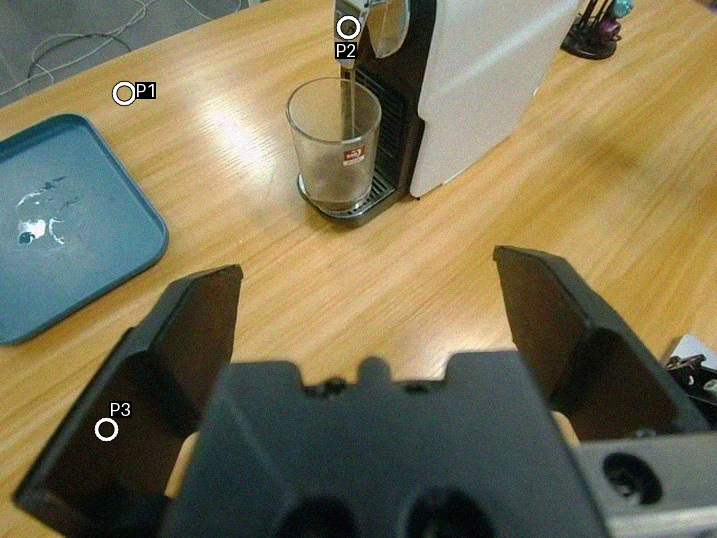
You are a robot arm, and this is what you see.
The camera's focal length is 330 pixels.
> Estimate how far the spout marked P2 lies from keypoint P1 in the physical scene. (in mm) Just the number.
344
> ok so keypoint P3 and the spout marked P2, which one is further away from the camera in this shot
spout marked P2
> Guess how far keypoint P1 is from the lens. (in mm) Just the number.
395
